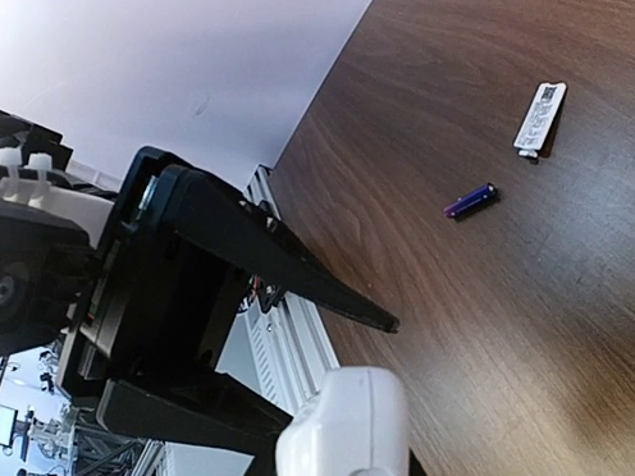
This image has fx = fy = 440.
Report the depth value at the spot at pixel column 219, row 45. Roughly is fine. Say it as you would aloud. six hundred twelve millimetres
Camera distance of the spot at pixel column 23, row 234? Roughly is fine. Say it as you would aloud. eighty-four millimetres
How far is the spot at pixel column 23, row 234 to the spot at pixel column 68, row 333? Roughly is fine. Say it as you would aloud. sixty-five millimetres
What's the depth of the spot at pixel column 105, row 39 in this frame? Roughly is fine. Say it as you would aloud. five hundred sixty-four millimetres
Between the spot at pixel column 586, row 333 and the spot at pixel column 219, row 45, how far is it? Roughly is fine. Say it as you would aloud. six hundred sixteen millimetres
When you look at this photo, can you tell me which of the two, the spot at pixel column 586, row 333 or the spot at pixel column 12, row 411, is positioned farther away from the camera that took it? the spot at pixel column 12, row 411
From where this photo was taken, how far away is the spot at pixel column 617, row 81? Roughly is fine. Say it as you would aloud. two hundred eighteen millimetres
